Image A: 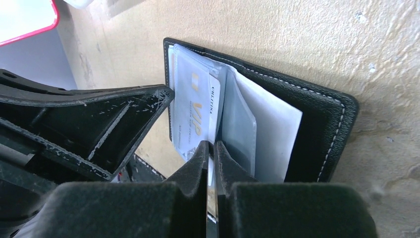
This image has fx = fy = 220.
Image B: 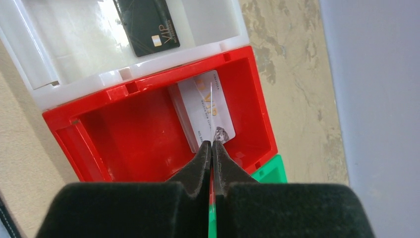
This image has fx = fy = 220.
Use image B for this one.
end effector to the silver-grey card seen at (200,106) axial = 82 mm.
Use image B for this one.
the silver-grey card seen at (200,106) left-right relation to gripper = Left.
